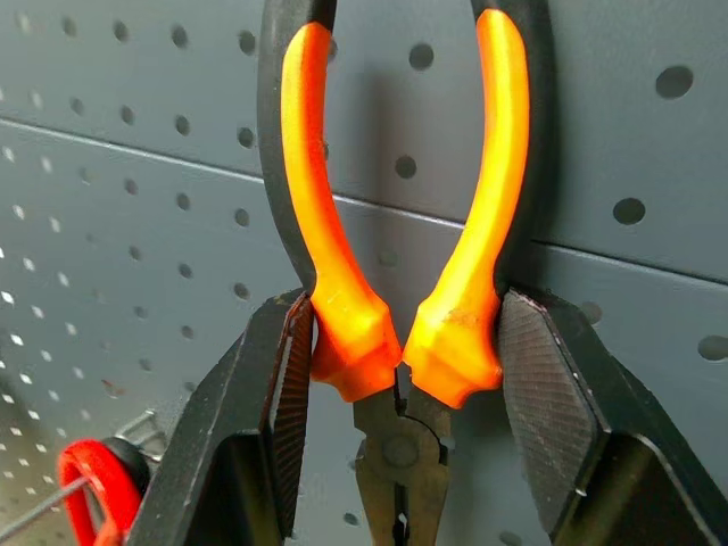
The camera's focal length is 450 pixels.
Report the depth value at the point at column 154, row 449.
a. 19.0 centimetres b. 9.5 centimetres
a
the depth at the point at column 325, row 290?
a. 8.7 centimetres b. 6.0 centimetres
a
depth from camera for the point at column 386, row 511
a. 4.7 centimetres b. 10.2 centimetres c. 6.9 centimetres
b
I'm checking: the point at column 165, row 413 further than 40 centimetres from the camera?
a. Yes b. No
b
